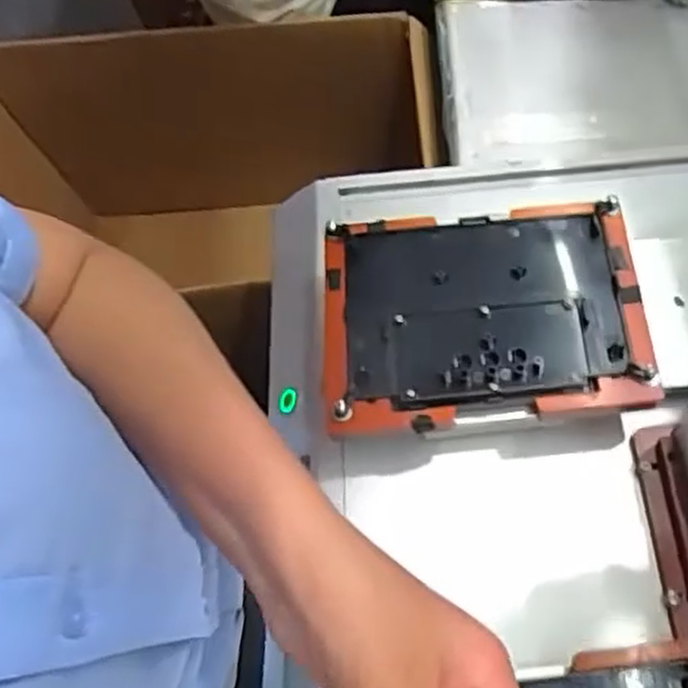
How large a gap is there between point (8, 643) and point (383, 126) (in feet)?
3.42

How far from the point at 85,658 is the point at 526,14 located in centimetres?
90.5

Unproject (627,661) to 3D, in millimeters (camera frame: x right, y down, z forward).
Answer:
(157, 174, 394)

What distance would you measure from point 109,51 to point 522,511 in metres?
1.02

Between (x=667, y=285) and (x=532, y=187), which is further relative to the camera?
(x=532, y=187)

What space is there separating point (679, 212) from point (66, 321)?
17.51 inches

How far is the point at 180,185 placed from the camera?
1392 millimetres

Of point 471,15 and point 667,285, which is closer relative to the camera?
point 667,285

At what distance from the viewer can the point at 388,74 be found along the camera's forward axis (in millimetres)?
1071

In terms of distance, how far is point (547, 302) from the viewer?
0.49 meters

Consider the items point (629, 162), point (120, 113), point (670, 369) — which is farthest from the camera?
point (120, 113)

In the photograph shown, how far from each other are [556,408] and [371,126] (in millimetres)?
822

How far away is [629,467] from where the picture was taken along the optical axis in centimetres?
49.4

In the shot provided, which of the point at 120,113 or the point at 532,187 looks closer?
the point at 532,187

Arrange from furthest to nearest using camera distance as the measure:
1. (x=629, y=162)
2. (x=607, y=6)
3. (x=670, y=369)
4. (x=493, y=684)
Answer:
(x=607, y=6), (x=629, y=162), (x=670, y=369), (x=493, y=684)

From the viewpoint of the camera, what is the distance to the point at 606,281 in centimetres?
49.8

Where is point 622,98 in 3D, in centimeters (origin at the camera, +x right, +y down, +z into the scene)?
(35.7, -31.3, 88.5)

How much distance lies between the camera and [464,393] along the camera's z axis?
47.7 centimetres

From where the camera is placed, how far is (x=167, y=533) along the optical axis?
1.037 ft

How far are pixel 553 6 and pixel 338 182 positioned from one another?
49.1 centimetres

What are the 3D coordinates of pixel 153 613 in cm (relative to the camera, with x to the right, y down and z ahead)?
(-6.6, 9.8, 29.3)

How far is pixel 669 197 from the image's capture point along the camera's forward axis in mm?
575

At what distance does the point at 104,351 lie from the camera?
375 millimetres
